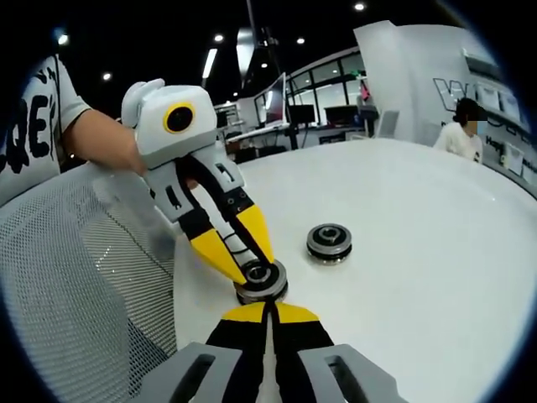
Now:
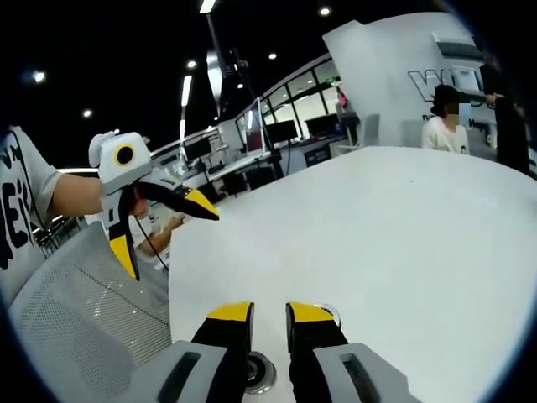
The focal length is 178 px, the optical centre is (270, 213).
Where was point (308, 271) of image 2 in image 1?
[320, 212]
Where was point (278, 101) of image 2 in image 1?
[301, 85]
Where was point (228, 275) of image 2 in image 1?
hidden
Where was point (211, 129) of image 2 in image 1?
[228, 104]
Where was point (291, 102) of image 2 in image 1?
[313, 89]
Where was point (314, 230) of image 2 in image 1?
[326, 186]
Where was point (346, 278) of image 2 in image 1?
[356, 220]
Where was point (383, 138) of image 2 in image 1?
[399, 135]
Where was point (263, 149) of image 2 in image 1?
[283, 120]
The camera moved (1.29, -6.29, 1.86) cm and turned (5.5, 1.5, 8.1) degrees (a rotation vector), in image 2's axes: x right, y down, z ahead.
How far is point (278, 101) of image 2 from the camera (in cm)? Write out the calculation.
Match in image 1: (301, 85)
Lens distortion: too large to triangulate
Estimated depth: about 365.3 cm
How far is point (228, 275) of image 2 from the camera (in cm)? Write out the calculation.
Match in image 1: hidden, so can't triangulate
Estimated depth: about 25.3 cm
